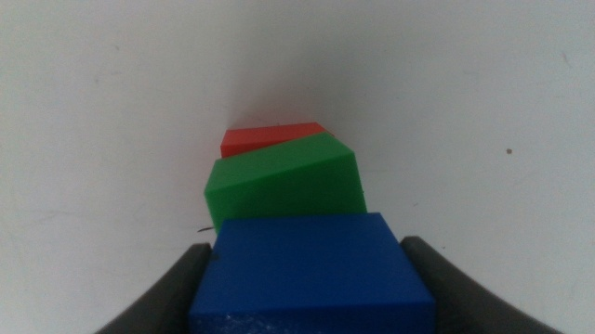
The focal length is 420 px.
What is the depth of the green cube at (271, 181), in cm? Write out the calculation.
True size ≈ 4.8 cm
Edges: (205, 190), (357, 171)
Size in the image = √((357 − 205)² + (190 − 171)²) = 153 px
Distance = focal length × true size ÷ size in the image = 420 × 4.8 ÷ 153 = 13.2 cm
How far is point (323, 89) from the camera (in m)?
0.221
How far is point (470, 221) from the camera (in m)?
0.246
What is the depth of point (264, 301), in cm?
8.5
